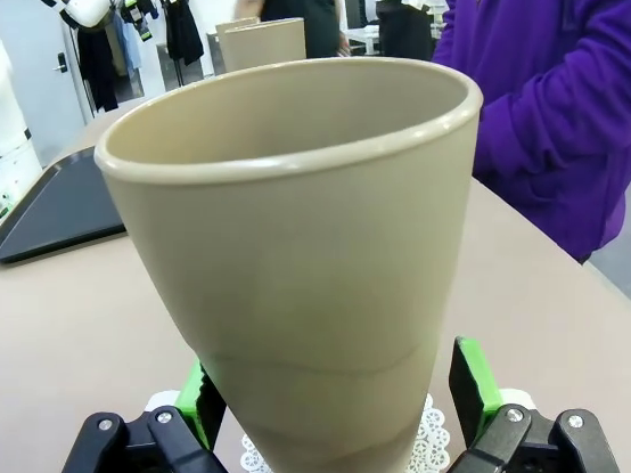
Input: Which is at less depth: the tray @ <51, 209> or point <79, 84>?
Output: The tray @ <51, 209>.
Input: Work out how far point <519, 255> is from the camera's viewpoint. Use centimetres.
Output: Approx. 27.3 cm.
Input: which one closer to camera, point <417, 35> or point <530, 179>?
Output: Point <530, 179>.
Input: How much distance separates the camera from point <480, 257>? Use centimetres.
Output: Approx. 27.8 cm.
